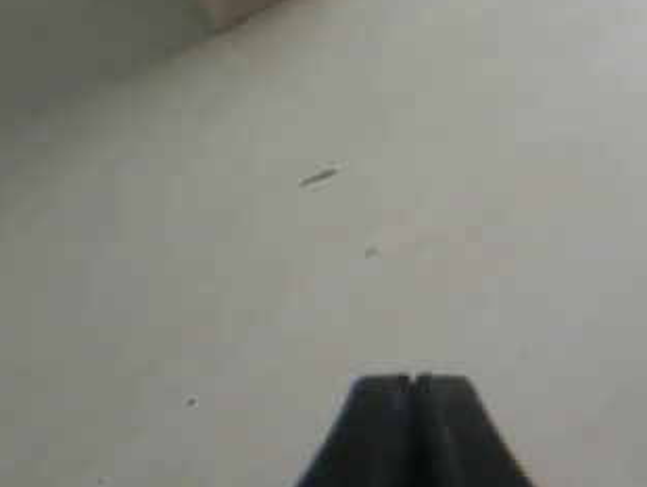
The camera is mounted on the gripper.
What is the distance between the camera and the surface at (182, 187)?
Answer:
Estimated at 35.3cm.
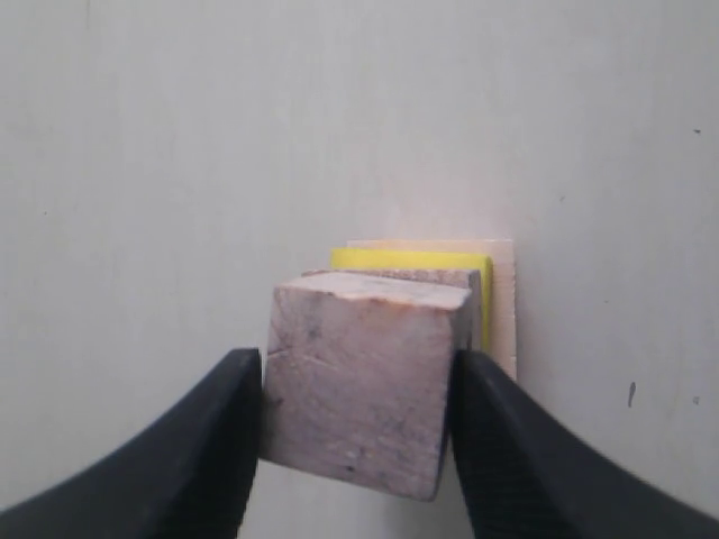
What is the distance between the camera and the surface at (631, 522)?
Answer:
Estimated at 6.1cm.
